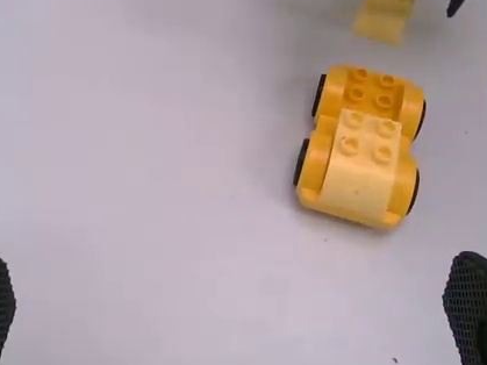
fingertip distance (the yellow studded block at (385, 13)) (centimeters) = 26.2
